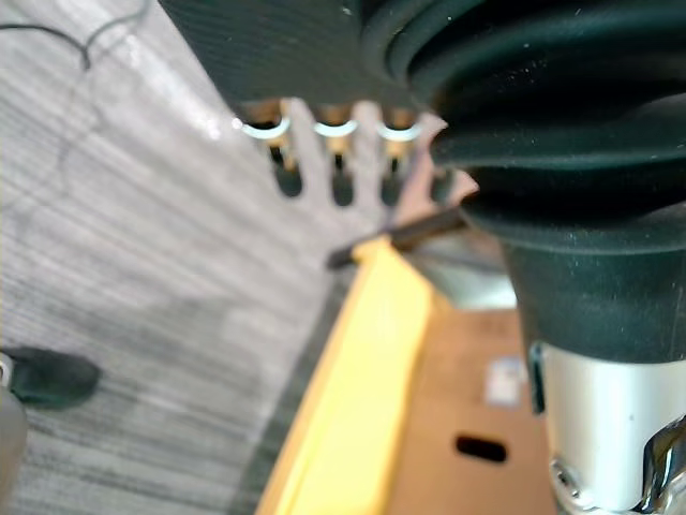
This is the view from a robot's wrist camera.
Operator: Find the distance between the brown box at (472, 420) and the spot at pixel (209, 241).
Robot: 506 millimetres
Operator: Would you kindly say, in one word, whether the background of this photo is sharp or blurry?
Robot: Blurry
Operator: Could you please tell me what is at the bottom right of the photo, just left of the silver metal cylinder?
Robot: It looks like a brown cardboard box with a dark oval hand hole.
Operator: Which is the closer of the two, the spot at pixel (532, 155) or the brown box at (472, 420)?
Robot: The spot at pixel (532, 155)
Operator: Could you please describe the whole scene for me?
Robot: Black robot parts fill the top of the view, with a ribbed rubber sleeve and a silver metal cylinder on the right. Below them are a long yellow object and a brown cardboard surface with an oval hole. The floor on the left is grey and streaked, with a dark cable near the top corner.
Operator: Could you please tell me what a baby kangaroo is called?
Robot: A joey
